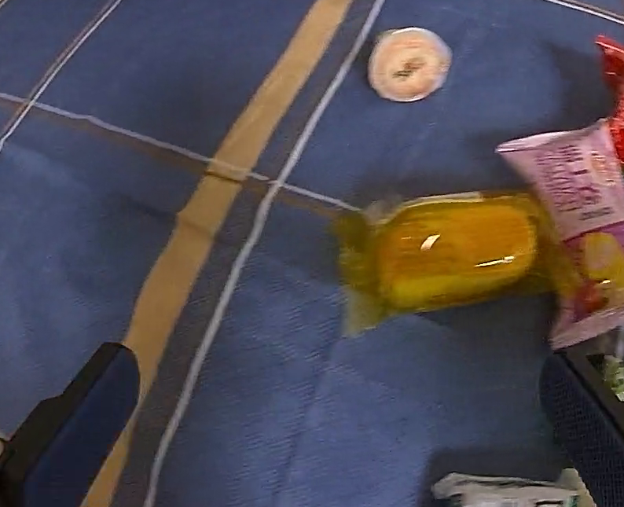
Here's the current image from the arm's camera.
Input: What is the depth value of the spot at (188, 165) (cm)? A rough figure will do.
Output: about 28 cm
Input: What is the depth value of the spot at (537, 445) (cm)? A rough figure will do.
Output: about 19 cm
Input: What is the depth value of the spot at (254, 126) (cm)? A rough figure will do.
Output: about 28 cm
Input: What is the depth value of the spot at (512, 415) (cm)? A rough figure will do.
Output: about 20 cm
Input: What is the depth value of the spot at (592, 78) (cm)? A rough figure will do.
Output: about 26 cm
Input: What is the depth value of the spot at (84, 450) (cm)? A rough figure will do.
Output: about 8 cm
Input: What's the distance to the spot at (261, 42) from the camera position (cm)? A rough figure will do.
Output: about 31 cm
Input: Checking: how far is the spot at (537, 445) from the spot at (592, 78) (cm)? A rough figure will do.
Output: about 23 cm
